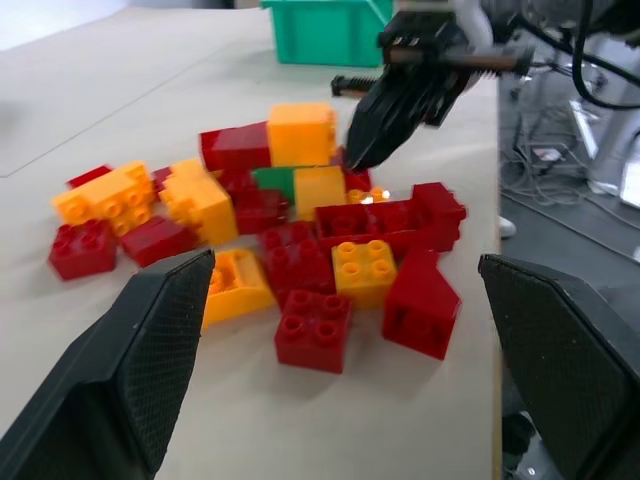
range to the surface at 451,58	21.4 centimetres
camera-to-green block at 273,179 distance	26.3 centimetres
the surface at 203,172 depth value	26.5 centimetres
far object the surface at 311,373 vs the surface at 174,391	the surface at 311,373
estimated depth of the surface at 71,287	22.9 centimetres
camera depth of the surface at 294,251	21.7 centimetres
camera depth of the surface at 371,314	20.4 centimetres
